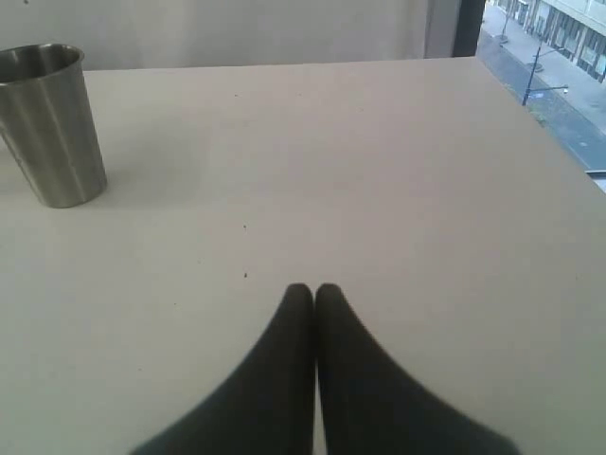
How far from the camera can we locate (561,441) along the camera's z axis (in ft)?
0.829

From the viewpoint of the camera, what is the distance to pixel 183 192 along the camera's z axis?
45.1 cm

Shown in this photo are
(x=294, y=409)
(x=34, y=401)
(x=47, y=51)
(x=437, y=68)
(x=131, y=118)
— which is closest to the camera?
(x=294, y=409)

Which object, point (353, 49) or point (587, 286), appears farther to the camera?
point (353, 49)

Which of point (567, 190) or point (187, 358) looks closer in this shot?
point (187, 358)

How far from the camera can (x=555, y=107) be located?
2.211m

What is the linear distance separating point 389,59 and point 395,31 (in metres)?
0.046

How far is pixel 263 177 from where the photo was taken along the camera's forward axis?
0.473 metres

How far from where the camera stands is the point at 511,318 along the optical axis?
32.2cm

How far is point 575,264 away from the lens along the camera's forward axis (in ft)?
1.197

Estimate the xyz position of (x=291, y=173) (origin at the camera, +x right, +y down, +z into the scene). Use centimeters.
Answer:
(-1.1, -3.4, 47.7)

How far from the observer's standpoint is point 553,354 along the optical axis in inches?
11.72

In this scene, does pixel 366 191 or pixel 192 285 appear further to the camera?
pixel 366 191

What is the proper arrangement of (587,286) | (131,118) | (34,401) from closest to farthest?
(34,401), (587,286), (131,118)

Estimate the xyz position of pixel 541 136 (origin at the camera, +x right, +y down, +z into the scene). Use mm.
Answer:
(274, -81, 540)

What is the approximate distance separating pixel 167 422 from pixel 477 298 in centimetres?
22.2

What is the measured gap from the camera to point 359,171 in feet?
1.579

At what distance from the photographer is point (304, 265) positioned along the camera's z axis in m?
0.366

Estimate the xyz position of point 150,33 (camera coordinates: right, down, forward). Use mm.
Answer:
(-247, -282, 766)

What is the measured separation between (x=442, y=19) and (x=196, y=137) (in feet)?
1.626

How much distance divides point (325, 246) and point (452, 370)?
0.451ft

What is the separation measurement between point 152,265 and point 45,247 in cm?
9.7

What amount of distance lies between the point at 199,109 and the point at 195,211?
22.8cm
